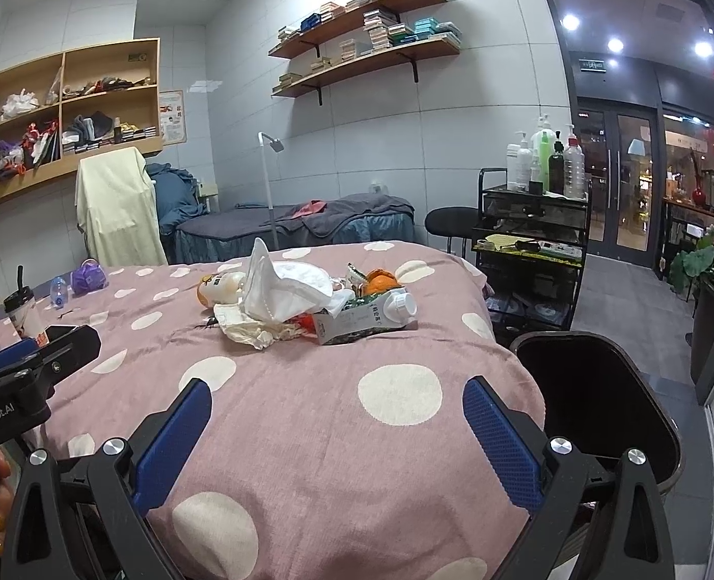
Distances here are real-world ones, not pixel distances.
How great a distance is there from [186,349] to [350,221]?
871 mm

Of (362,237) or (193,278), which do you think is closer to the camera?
(193,278)

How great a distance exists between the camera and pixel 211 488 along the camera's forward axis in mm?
163

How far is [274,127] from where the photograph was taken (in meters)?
2.06

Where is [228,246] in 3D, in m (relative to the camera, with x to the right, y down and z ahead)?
(-0.648, -0.224, 1.484)

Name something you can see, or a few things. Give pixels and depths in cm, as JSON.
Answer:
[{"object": "carton", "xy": [368, 316], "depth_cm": 36.8}]

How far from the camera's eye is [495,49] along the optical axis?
0.97 metres

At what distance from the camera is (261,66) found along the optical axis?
1923mm

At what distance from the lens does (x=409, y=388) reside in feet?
0.80

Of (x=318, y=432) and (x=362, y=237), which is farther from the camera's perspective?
(x=362, y=237)

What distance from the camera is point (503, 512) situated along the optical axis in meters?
0.18

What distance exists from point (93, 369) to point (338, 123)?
1.78 m

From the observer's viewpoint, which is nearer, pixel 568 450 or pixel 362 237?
pixel 568 450

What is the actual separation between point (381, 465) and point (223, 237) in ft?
5.04

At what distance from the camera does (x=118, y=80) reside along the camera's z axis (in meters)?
1.20

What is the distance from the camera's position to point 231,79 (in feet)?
7.26

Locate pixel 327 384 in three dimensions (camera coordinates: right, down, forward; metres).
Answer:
(-0.025, 0.080, 0.258)

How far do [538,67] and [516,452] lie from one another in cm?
146.7
